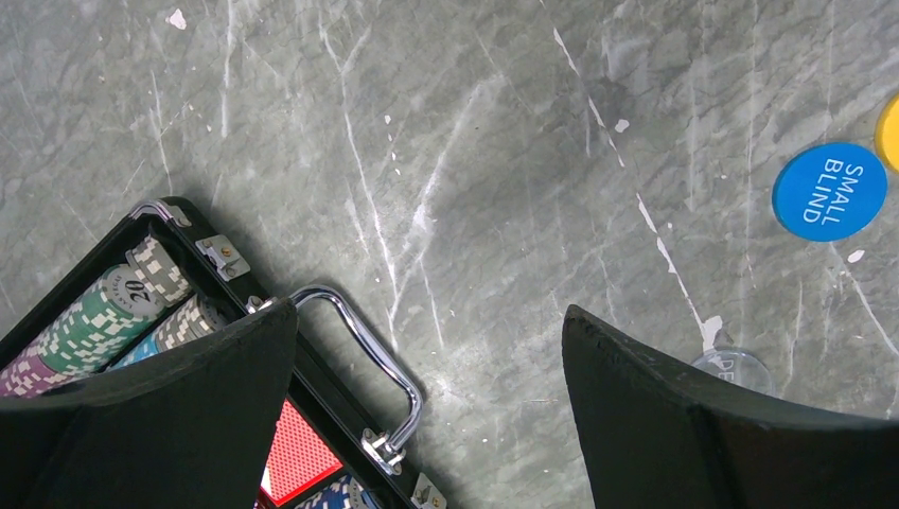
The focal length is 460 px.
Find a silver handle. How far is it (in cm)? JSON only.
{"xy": [382, 445], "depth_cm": 27.3}
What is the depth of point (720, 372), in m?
0.263
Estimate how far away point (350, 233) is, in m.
0.278
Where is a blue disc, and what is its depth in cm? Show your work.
Location: (828, 196)
Edge pixels: (830, 143), (830, 241)
Size in pixels = 241 - 143 = 98 px
Real size ~ 5.0 cm
Distance from the camera = focal length * real size / size in pixels = 460 * 5.0 / 98 = 23.5 cm
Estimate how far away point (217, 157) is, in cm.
27.9
